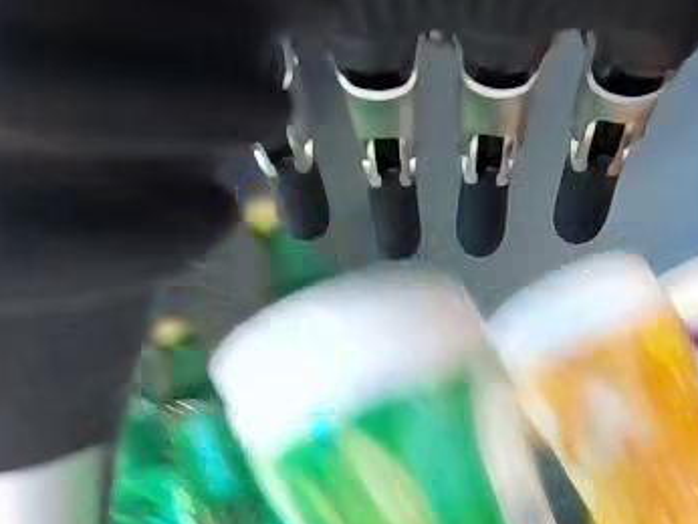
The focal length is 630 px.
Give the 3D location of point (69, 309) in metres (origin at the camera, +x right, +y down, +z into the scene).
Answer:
(-0.029, 0.005, 0.071)

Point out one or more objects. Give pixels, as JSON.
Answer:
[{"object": "orange cup", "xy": [646, 428]}]

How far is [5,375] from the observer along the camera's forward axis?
0.242 feet

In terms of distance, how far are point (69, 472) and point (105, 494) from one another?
1.1cm

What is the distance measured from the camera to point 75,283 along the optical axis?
65 mm

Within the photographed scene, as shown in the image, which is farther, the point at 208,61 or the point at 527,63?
the point at 527,63

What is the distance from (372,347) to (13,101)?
0.325ft

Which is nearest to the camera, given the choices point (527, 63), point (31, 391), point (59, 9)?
point (59, 9)

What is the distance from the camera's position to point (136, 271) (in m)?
0.066

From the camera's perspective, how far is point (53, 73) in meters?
0.054

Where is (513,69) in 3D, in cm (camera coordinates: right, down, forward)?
(3.3, -3.8, 13.1)

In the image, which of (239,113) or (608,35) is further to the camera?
(608,35)

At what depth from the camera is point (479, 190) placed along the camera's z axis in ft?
0.536

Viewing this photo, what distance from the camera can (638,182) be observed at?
0.399 meters

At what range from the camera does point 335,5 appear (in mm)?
65

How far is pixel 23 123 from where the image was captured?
0.182ft

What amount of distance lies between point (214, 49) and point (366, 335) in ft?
0.306
